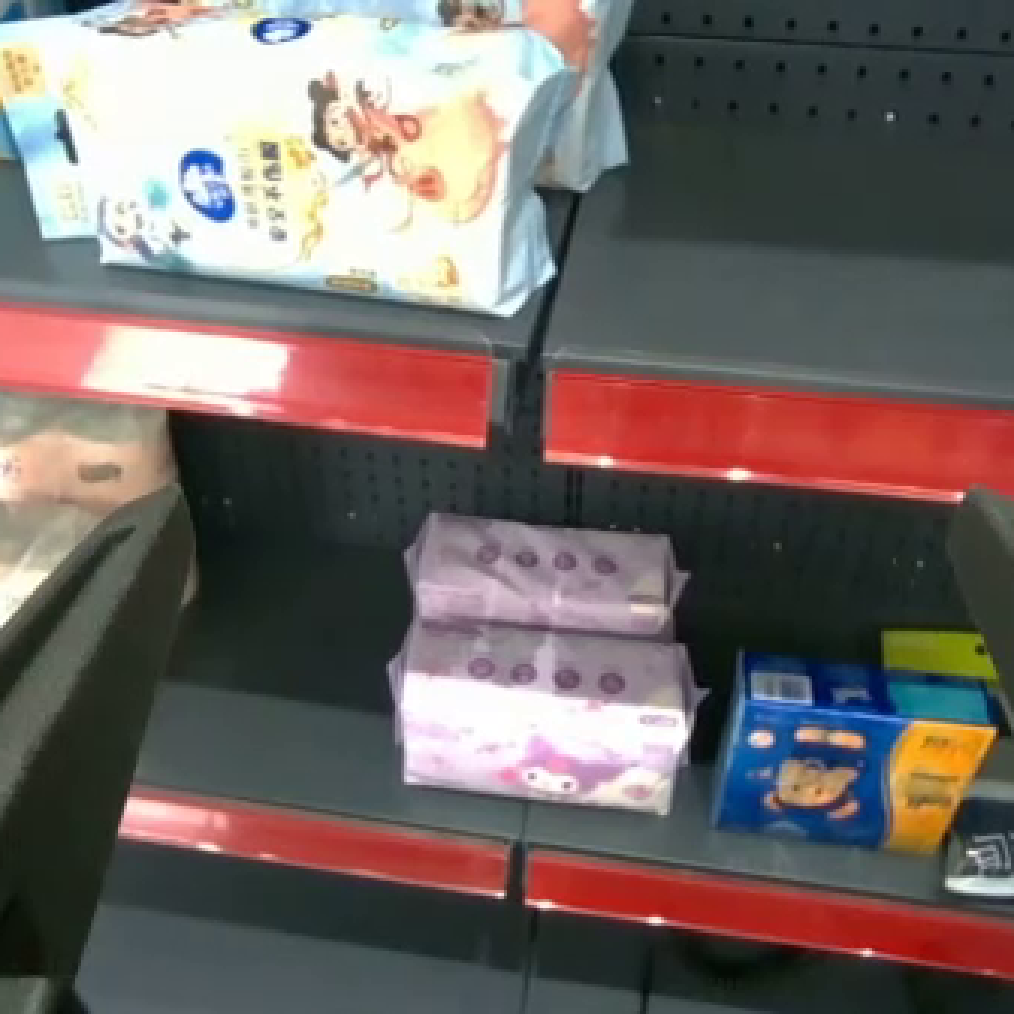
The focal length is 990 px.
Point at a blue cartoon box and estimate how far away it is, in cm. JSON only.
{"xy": [855, 740], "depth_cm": 63.0}
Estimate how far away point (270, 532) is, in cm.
93.3
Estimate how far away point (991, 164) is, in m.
0.584
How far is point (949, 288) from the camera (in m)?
0.475
